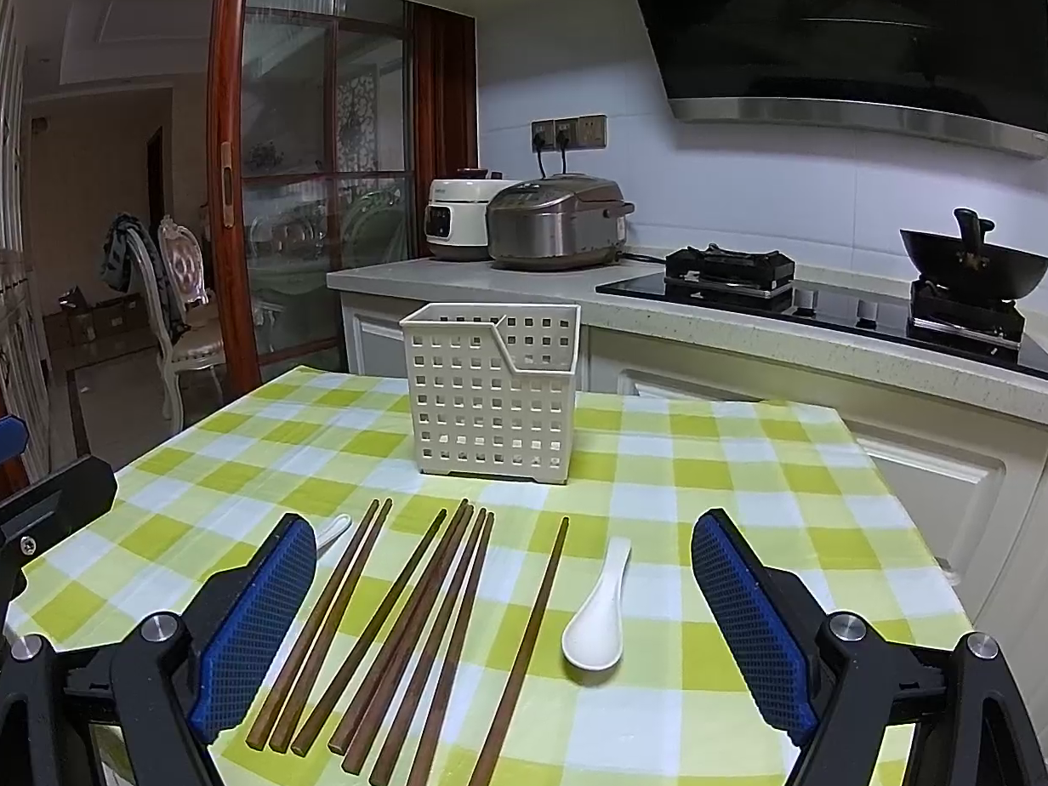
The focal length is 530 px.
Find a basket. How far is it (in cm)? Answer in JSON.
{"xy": [489, 369], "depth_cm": 44.3}
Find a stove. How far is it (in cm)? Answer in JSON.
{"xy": [758, 285], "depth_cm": 83.5}
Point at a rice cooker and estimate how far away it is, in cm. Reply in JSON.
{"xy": [456, 212], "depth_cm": 132.2}
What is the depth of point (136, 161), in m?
4.06
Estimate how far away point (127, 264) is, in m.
1.92
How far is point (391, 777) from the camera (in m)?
0.20
